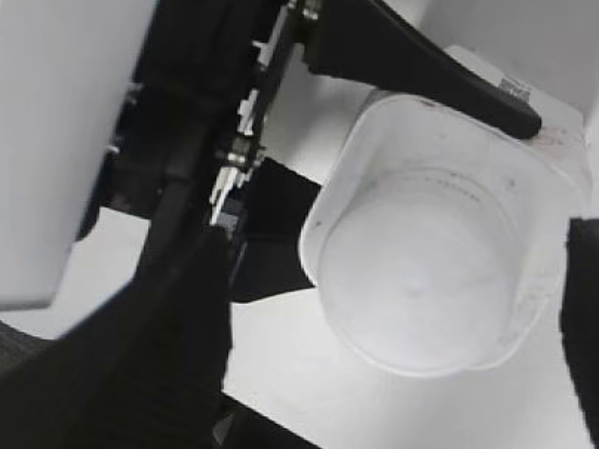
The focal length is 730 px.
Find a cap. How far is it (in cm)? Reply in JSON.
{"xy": [417, 274], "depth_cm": 13.9}
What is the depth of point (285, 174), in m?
0.226
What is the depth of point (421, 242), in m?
0.138
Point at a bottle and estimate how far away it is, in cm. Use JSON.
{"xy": [535, 151], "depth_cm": 16.3}
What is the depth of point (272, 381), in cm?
30.2
